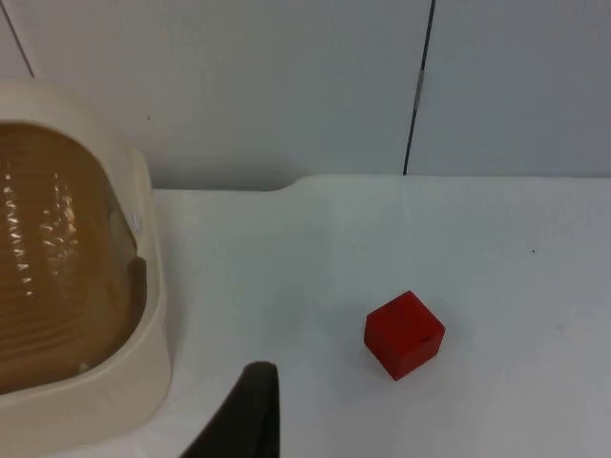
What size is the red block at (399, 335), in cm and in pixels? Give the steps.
Actual size ≈ 6.8 cm
Edges: (375, 356), (431, 311)
Size in pixels = √((431 − 375)² + (356 − 311)²) = 72 px
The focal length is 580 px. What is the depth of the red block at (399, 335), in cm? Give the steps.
Distance from the camera = focal length × actual size / size in pixels = 580 × 6.8 / 72 = 54.8 cm
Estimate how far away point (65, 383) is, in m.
0.390
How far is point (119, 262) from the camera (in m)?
0.431
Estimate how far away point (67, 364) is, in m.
0.400
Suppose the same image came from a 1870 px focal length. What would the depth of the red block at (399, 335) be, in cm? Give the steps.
Distance from the camera = focal length × actual size / size in pixels = 1870 × 6.8 / 72 = 176.6 cm
